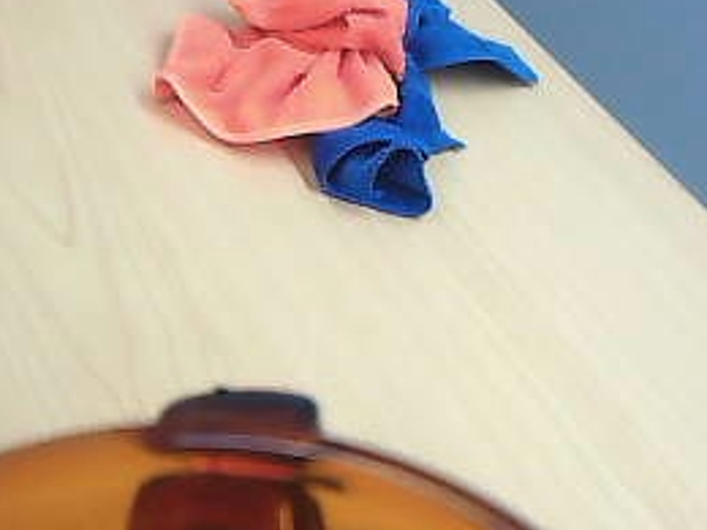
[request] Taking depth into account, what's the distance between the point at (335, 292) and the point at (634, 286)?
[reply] Best guess: 172 mm.
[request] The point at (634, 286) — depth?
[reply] That's 635 mm.
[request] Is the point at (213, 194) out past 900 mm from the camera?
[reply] Nope.
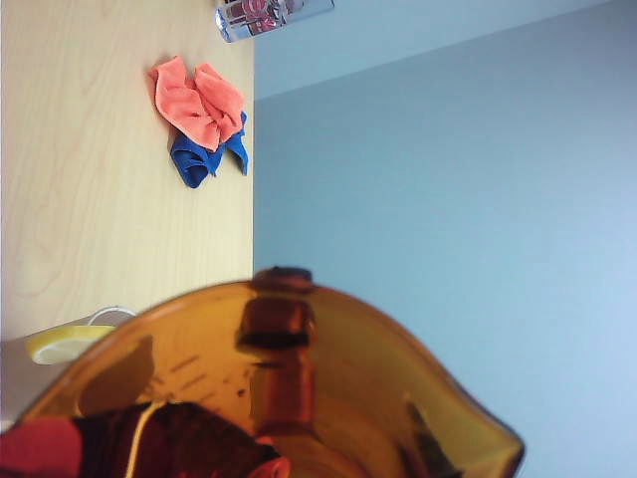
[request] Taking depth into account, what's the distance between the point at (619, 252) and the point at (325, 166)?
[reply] Best guess: 1279 mm.
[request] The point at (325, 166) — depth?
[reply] That's 2239 mm.
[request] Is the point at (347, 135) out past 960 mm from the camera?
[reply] Yep.
